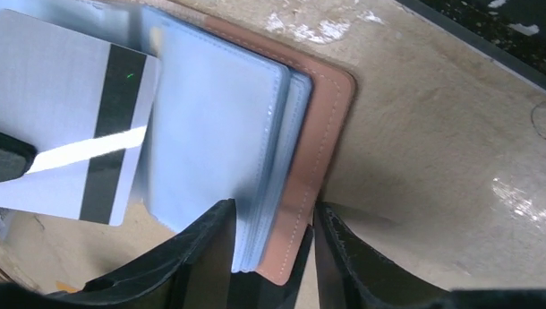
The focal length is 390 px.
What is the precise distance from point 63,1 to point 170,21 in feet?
0.14

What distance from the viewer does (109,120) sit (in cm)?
15.5

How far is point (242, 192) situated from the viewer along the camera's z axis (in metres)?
0.15

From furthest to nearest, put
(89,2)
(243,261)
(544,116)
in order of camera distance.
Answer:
1. (243,261)
2. (89,2)
3. (544,116)

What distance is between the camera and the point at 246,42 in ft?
0.43

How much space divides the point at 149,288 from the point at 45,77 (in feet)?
0.37

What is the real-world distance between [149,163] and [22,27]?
6.7 centimetres

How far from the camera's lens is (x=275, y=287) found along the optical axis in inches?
7.32

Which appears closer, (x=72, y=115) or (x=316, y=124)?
(x=316, y=124)

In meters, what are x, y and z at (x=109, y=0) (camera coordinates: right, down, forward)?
(-0.062, -0.059, 0.149)

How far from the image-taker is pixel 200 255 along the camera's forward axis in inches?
3.67

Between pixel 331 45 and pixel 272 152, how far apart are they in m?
0.04

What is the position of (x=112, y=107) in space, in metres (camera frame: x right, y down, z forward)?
(-0.062, -0.018, 0.152)

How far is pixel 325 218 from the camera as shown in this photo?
12.1cm

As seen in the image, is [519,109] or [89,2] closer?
[519,109]

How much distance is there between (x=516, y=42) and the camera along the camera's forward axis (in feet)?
0.30

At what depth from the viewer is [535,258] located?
115 millimetres

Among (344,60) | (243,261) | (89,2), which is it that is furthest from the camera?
(243,261)

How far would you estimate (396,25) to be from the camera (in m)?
0.11

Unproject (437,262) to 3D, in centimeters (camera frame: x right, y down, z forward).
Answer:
(5.9, 3.9, 13.4)

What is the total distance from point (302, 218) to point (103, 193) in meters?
0.09

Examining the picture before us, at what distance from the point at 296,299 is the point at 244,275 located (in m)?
0.03
